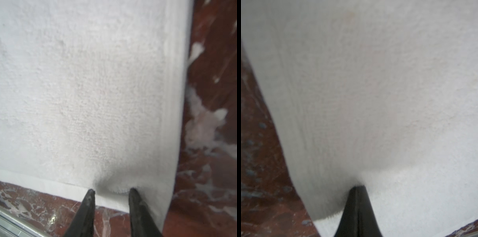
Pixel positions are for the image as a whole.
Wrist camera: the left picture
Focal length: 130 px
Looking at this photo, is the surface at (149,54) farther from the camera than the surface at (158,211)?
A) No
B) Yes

A

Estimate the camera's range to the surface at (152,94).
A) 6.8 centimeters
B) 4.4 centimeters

A

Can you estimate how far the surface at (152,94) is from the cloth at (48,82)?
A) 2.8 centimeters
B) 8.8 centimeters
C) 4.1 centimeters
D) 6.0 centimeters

D

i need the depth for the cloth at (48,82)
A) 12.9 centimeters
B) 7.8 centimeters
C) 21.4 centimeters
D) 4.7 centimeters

B

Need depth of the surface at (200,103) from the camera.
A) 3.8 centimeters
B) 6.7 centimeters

B

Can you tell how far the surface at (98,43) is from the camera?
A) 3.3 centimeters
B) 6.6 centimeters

B

